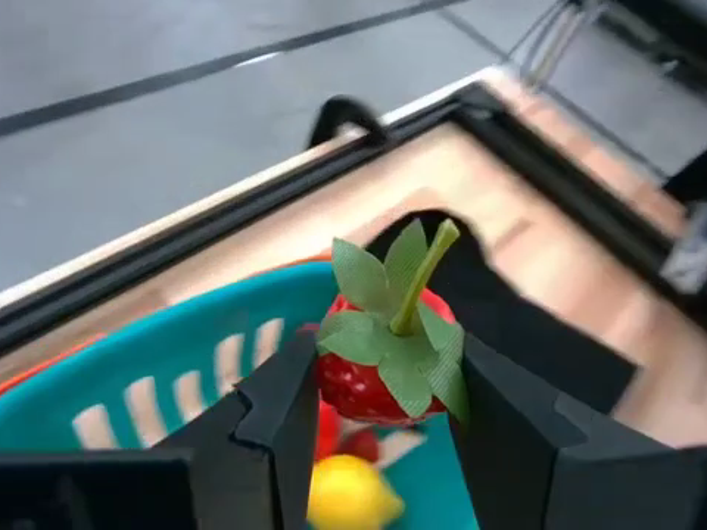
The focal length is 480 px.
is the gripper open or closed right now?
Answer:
It's partly open, with its fingers closed around an object.
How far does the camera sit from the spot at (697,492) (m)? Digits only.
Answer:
0.040
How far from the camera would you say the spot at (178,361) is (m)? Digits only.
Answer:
0.247
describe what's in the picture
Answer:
A black gripper holds a red toy strawberry with green leaves above a teal slotted basket containing a yellow item and some red ones, on a light wooden table with a grey floor beyond.
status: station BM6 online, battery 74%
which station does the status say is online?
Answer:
BM6
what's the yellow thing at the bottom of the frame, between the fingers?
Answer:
looks like a toy lemon
